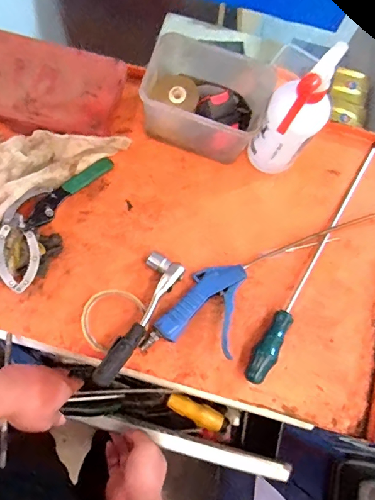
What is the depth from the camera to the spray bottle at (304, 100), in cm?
46.9
